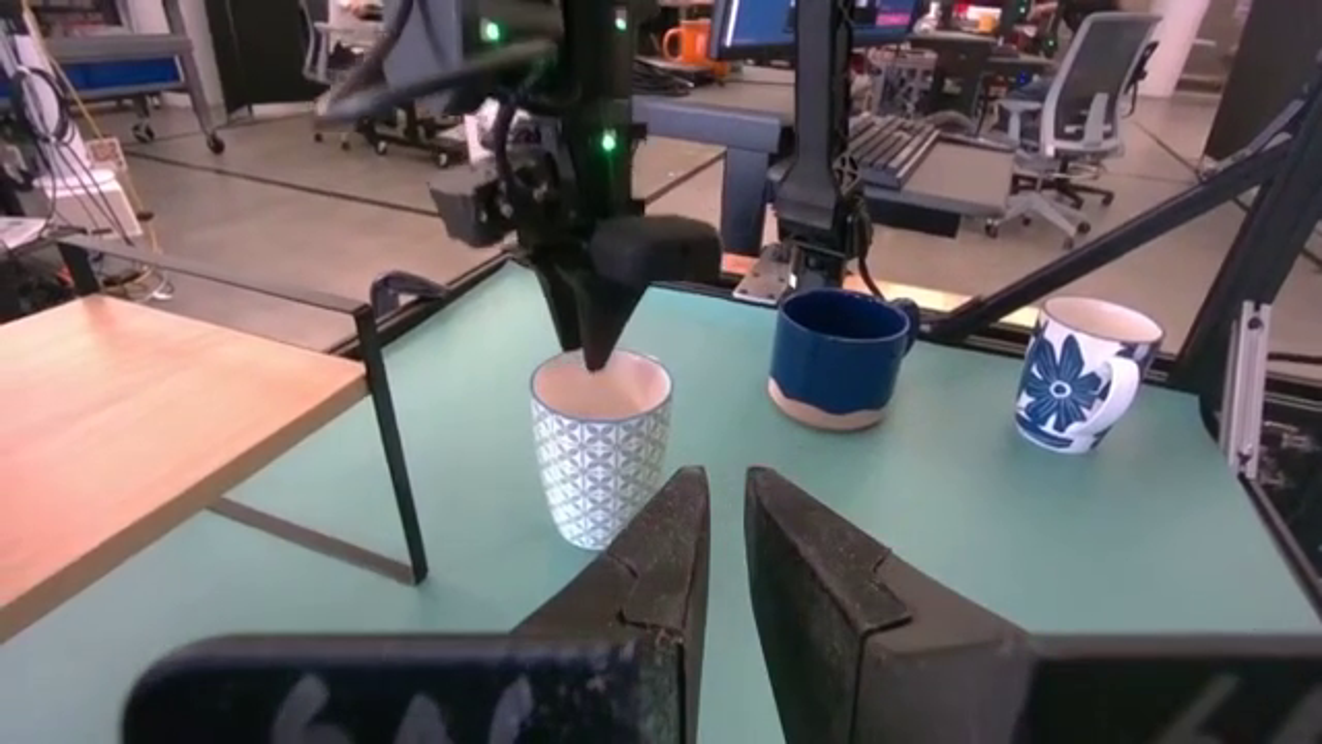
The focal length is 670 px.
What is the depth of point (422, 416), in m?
0.542
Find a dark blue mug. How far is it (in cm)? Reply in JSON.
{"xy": [837, 358], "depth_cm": 51.5}
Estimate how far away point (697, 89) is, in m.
1.233
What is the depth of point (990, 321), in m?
0.660
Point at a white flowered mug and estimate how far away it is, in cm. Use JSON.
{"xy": [1075, 373], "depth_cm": 50.4}
